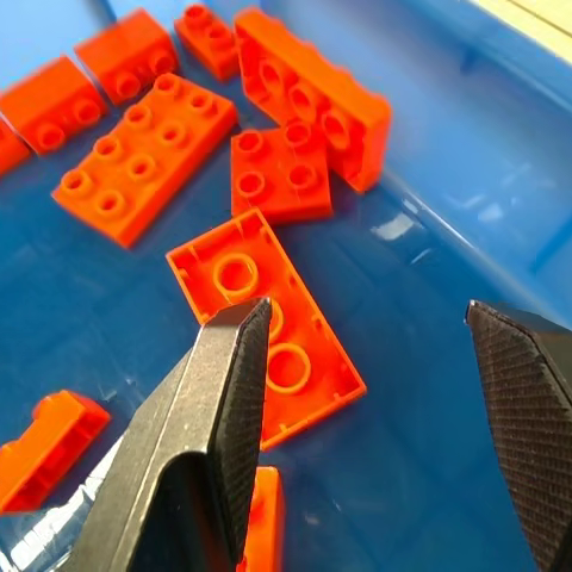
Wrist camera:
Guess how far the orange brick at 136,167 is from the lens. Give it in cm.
17 cm
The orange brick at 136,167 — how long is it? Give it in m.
0.07 m
